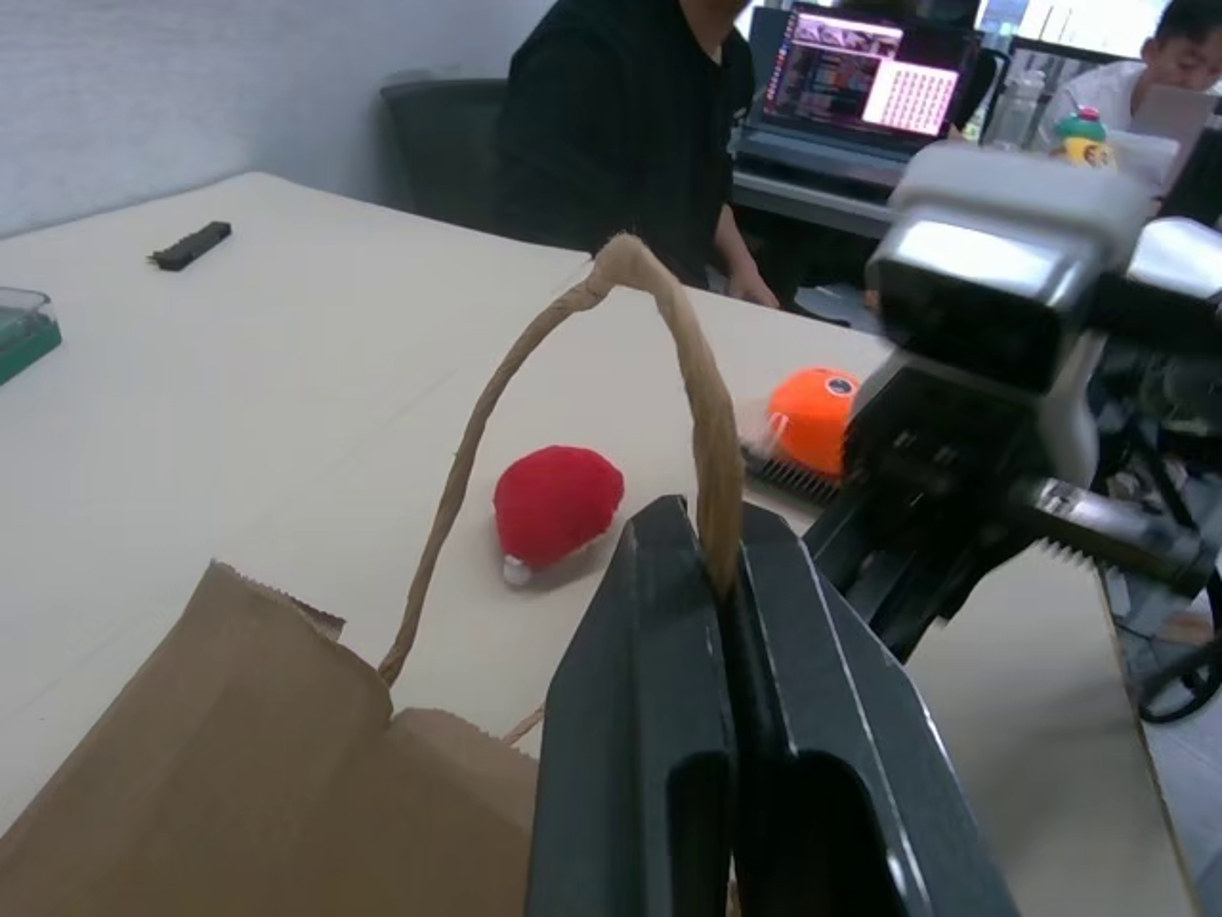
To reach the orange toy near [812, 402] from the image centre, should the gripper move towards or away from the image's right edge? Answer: towards
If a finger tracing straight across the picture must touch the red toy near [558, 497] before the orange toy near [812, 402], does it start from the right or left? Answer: left
